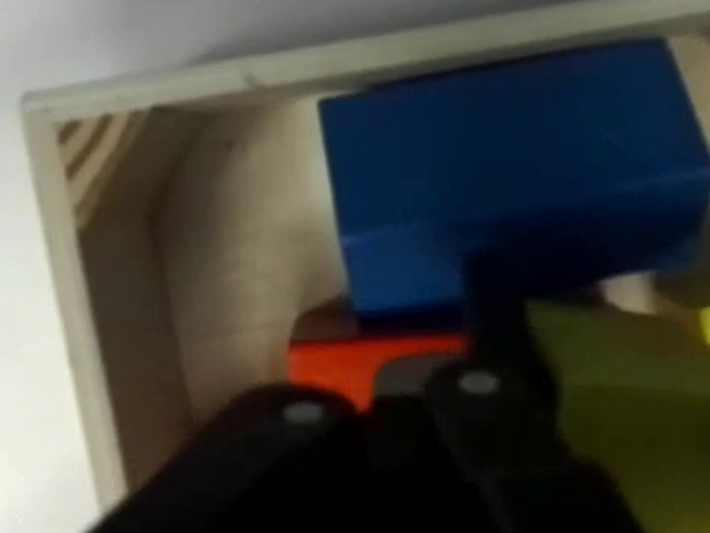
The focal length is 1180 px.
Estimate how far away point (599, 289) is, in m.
0.210
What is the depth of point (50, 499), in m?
0.227
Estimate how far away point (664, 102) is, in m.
0.193
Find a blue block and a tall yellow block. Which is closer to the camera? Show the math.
Blue block: pixel (514, 158), depth ≈ 18.8 cm
Tall yellow block: pixel (688, 442), depth ≈ 13.7 cm
Depths: 13.7 < 18.8
Answer: tall yellow block
